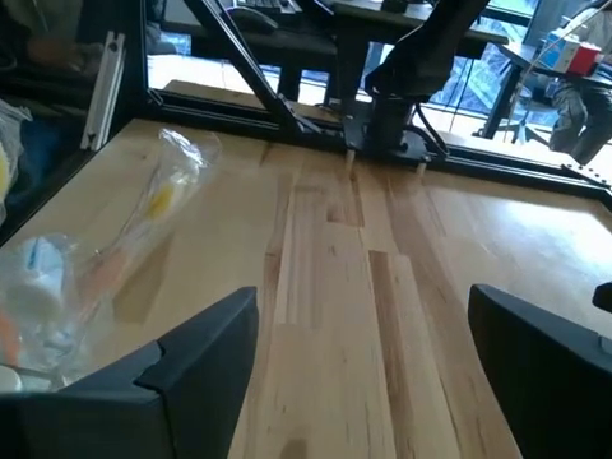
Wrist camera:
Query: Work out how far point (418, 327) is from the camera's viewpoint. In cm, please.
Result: Approximately 34.8 centimeters
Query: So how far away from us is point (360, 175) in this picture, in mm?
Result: Approximately 558 millimeters
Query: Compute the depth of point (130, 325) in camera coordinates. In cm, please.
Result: Approximately 30.4 centimeters
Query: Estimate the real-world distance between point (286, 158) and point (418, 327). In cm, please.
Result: Approximately 30.1 centimeters
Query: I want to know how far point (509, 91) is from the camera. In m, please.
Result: Approximately 2.495 meters
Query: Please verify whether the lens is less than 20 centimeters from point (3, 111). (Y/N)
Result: Y
